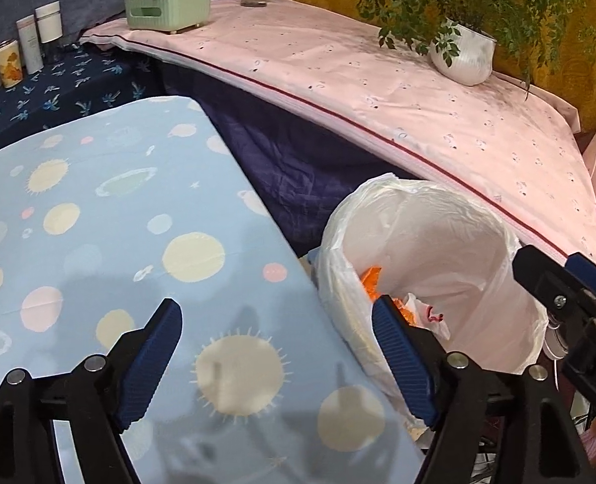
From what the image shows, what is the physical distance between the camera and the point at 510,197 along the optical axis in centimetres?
31.1

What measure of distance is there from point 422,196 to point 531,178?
22.1cm

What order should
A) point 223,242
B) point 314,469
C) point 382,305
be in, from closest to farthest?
point 382,305
point 314,469
point 223,242

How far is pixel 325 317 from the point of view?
0.233 meters

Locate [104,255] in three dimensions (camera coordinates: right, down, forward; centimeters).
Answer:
(-17.2, 1.6, 23.4)

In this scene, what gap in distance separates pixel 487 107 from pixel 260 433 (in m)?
0.673

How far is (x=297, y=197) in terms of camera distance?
75.9 cm

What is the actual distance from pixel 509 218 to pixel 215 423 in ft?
1.219

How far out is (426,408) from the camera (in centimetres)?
7.0

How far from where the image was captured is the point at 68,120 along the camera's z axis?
51.5 cm

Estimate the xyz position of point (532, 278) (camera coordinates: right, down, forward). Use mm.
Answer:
(108, 19, 110)

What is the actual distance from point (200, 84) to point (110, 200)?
524 millimetres

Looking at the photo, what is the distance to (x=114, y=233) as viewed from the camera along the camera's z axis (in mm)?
251

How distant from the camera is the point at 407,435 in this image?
183mm

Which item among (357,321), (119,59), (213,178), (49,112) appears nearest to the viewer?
(357,321)

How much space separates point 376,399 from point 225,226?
0.195 metres

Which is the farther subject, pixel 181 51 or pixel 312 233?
pixel 312 233

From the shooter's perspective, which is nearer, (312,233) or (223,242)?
(223,242)

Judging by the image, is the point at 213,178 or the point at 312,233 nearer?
the point at 213,178

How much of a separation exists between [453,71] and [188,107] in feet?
1.863

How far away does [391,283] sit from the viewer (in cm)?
44.3

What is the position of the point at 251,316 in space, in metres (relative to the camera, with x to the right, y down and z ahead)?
(-0.034, 0.057, 0.225)

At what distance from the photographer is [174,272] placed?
23.8cm
